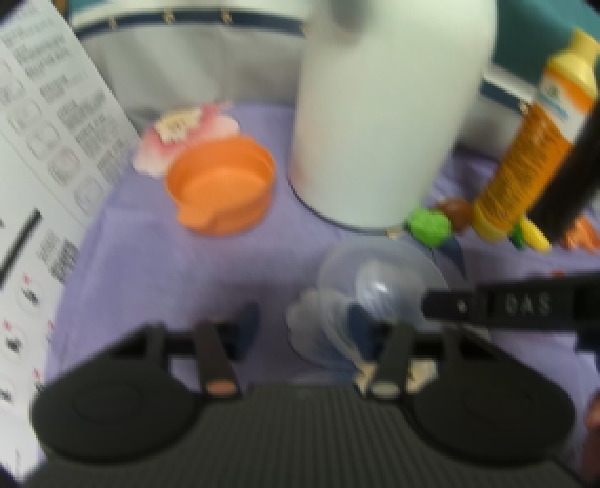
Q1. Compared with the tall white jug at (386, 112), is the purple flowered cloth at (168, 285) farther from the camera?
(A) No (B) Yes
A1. B

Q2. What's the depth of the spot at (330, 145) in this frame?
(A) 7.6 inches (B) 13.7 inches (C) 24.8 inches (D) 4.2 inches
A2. A

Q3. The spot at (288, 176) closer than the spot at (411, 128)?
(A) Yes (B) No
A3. B

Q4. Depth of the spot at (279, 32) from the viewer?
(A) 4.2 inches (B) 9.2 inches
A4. B

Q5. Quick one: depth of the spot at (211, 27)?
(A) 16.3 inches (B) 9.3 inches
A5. B

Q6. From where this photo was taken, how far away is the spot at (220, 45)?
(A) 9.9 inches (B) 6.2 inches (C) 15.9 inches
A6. A

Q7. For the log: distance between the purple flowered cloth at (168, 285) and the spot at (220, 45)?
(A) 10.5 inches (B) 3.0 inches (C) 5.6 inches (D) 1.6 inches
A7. A

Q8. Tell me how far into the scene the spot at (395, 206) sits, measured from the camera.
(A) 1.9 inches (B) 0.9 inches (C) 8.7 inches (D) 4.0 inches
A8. C

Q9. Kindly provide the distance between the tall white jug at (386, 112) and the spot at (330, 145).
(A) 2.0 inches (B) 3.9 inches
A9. A

